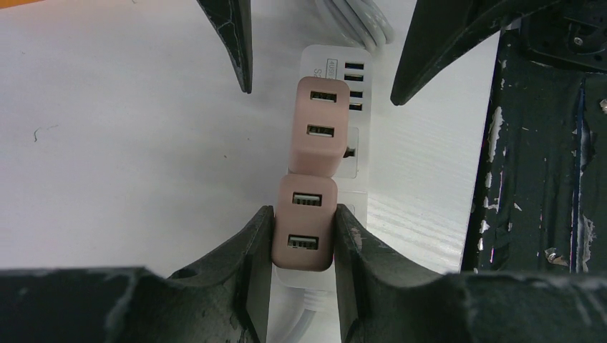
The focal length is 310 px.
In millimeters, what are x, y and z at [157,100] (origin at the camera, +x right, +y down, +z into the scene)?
(-112, -54, 229)

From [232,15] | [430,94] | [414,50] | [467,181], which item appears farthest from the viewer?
[430,94]

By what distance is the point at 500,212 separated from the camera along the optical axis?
20.8cm

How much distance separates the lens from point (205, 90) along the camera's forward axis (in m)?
0.232

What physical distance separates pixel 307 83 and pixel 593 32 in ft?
0.872

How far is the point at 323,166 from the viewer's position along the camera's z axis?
5.56 inches

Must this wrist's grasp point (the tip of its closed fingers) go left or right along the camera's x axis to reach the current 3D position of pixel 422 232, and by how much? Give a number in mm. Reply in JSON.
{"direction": "right", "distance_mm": 78}

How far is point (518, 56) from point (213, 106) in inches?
9.68

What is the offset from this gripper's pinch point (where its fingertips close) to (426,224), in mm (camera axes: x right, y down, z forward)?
(81, 16, 56)

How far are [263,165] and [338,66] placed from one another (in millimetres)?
83

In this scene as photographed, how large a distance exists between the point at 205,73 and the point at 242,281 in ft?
0.668

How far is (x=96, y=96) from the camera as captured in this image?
229 mm

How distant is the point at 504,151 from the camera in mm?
222

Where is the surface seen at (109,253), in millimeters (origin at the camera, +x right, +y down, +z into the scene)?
(-126, 51, 194)

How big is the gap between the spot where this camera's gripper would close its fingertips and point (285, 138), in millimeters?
85

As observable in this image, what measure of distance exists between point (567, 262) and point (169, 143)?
0.914ft

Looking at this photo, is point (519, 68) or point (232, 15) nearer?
point (232, 15)

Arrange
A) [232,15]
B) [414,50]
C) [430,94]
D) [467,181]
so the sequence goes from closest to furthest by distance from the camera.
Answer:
[232,15]
[414,50]
[467,181]
[430,94]

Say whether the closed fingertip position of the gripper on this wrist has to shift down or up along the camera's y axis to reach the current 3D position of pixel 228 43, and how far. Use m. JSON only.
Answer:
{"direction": "up", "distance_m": 0.076}

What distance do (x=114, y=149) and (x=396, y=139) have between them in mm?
200

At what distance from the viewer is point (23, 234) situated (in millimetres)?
196

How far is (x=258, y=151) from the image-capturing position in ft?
0.715

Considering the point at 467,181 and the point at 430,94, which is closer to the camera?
the point at 467,181

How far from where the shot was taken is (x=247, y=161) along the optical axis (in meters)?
0.215

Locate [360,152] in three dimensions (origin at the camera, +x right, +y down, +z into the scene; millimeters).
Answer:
(31, -12, 183)

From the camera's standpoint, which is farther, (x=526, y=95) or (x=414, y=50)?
(x=526, y=95)

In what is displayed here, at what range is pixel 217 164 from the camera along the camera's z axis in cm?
21.4
